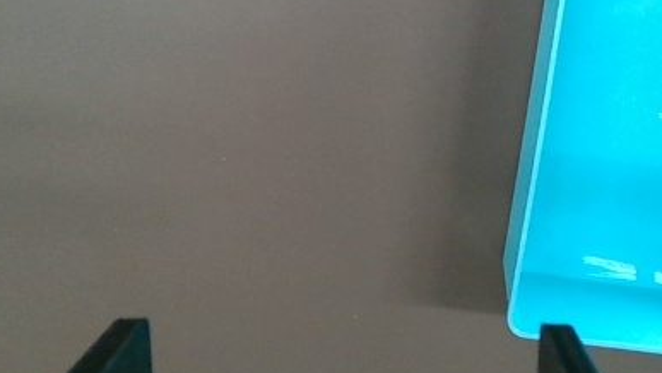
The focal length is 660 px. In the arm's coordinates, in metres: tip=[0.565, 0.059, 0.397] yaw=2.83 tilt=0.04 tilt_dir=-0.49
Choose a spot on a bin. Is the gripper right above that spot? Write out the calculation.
Bin: at (531, 146)
Spot straight below the gripper: (395, 115)
Error right in the picture: about 0.105 m
Error up in the picture: about -0.017 m
Picture right, in the arm's axes = (cos(yaw), sin(yaw)) = (cos(2.83), sin(2.83)) = (-0.952, 0.307)
Picture up, in the arm's axes = (-sin(yaw), cos(yaw)) = (-0.307, -0.952)
Move = error right * picture right + error up * picture up = 0.105 * (-0.952, 0.307) + (-0.017) * (-0.307, -0.952) = (-0.095, 0.048) m
New position = tip + move = (0.565, 0.059) + (-0.095, 0.048) = (0.470, 0.107) m
Length of the move = sqrt((-0.095)^2 + 0.048^2) = 0.106 m
Lined up (within 0.02 m)? 0.106 >= 0.02, so no
